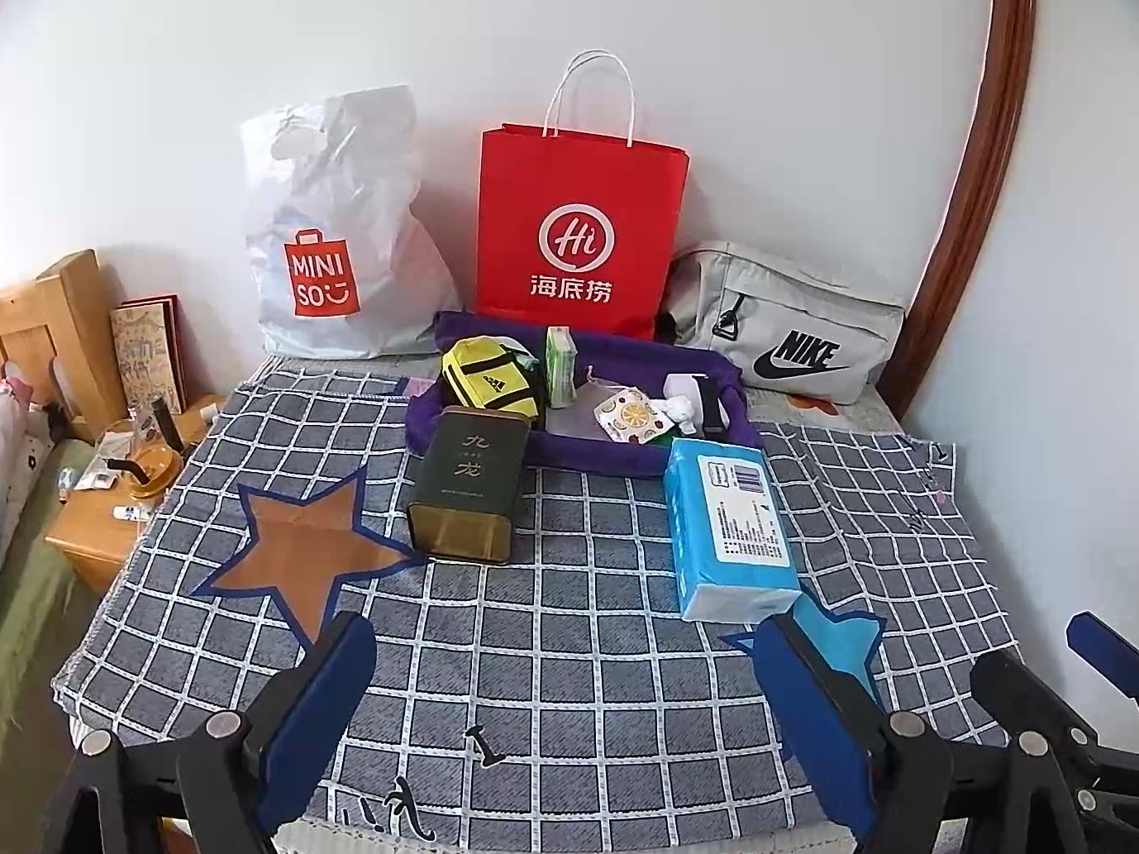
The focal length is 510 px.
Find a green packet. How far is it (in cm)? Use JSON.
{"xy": [559, 365], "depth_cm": 51.1}
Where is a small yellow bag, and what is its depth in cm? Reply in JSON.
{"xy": [490, 383], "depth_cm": 49.8}
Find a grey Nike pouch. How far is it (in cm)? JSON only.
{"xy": [791, 322], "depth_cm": 58.9}
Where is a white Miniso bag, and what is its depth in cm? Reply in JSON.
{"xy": [333, 236], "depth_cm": 43.5}
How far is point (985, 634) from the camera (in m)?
0.384
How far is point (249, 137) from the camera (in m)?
0.390
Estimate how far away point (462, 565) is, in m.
0.398
